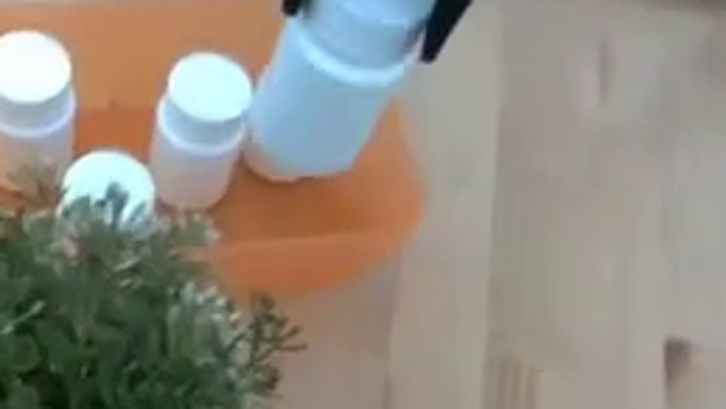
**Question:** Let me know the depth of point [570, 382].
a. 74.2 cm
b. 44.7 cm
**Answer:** b

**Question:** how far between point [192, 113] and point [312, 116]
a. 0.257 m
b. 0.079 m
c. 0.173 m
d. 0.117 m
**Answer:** d

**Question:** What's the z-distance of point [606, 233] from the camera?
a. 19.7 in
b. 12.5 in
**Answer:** a

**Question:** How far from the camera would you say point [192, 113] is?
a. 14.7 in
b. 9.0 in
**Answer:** a

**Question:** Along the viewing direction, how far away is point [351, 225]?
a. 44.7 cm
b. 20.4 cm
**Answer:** a

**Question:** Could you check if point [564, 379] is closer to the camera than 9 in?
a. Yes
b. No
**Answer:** b

